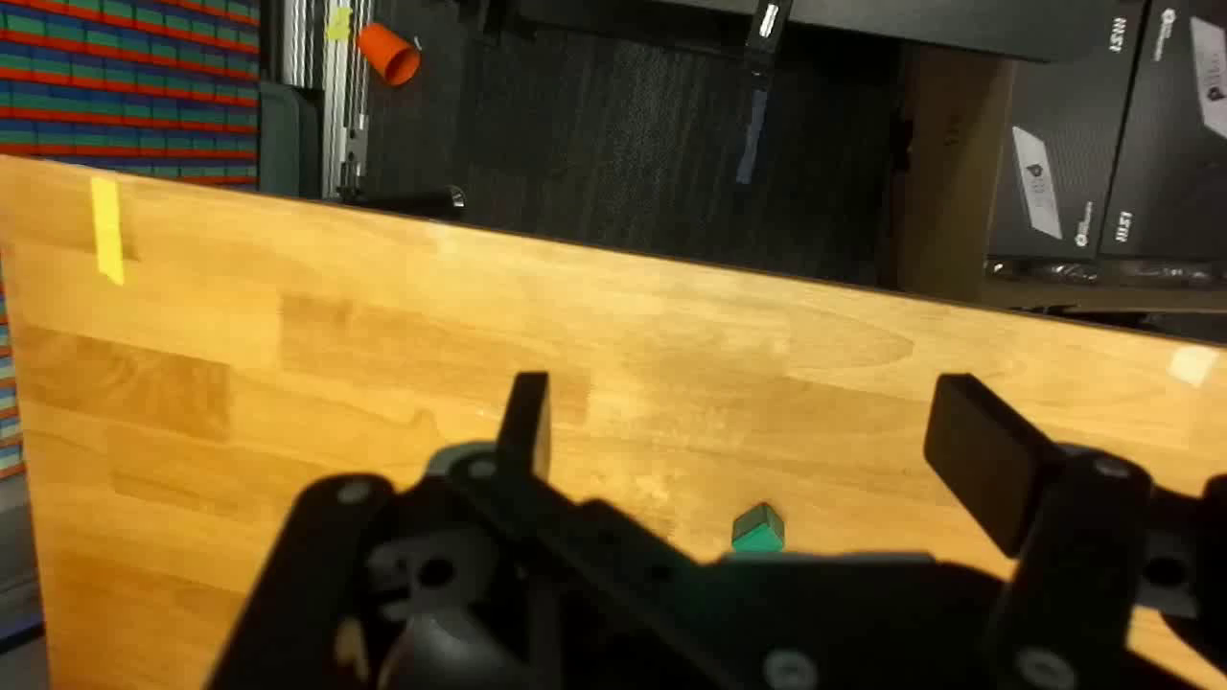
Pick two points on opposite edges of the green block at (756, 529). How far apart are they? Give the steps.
True size ≈ 3.9 cm
Opposite edges: (732, 529), (784, 529)
Apparent size = 784 − 732 = 52 px
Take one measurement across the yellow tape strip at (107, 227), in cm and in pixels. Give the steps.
True size ≈ 8.9 cm
Opposite edges: (104, 179), (111, 282)
Apparent size = √((111 − 104)² + (282 − 179)²) = 103 px
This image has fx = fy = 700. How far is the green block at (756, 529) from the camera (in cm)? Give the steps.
Depth = focal length × true size ÷ apparent size = 700 × 3.9 ÷ 52 = 52.5 cm
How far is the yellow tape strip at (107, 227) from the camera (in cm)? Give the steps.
Depth = focal length × true size ÷ apparent size = 700 × 8.9 ÷ 103 = 60.5 cm
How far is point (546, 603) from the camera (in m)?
0.096
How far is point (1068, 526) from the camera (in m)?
0.093
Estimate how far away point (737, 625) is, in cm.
7.3
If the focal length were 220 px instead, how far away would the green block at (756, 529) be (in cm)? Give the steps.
Depth = focal length × true size ÷ apparent size = 220 × 3.9 ÷ 52 = 16.5 cm
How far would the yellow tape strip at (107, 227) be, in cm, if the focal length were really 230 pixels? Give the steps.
Depth = focal length × true size ÷ apparent size = 230 × 8.9 ÷ 103 = 19.9 cm
